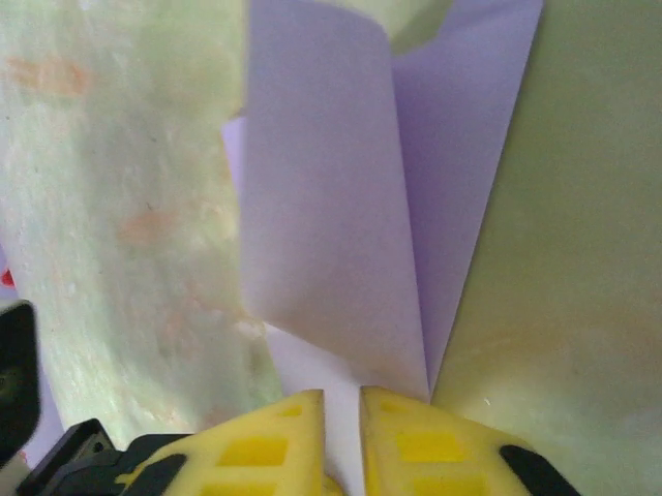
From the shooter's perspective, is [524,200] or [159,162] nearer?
[524,200]

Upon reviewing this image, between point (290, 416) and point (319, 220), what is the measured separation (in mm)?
42

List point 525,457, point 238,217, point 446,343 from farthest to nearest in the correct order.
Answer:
point 238,217, point 446,343, point 525,457

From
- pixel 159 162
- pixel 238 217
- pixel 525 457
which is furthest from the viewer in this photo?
pixel 159 162

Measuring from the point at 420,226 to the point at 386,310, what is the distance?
0.02 meters

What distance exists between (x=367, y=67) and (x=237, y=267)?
3.06 inches

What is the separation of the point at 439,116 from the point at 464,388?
55 millimetres

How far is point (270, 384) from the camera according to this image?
13.6 cm

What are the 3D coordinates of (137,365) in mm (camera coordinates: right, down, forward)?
(-115, 68, 235)

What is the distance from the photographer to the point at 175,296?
172 millimetres

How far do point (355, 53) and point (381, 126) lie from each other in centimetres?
1.5

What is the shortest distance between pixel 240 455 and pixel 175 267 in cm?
10.9

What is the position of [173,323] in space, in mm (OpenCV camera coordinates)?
(-72, 34, 181)

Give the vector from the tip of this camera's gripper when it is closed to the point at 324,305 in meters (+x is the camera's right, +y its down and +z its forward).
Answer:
(-0.004, -0.022, 0.008)

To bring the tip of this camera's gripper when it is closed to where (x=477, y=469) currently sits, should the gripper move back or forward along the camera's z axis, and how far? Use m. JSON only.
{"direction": "back", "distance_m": 0.035}

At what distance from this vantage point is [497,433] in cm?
6.8

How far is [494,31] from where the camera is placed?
6.3 centimetres

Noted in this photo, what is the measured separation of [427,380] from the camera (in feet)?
0.29

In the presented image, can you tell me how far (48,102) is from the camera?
0.23m

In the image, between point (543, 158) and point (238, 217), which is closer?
point (543, 158)

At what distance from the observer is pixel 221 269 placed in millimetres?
139

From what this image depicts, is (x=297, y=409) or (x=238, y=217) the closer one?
(x=297, y=409)

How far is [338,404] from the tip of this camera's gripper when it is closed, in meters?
0.02

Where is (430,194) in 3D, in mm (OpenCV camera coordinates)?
(19, -11, 78)

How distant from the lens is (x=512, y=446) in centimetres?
6.3

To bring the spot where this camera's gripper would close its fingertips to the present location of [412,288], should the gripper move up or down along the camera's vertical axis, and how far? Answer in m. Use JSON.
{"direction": "up", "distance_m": 0.028}

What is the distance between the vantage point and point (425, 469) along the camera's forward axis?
58mm
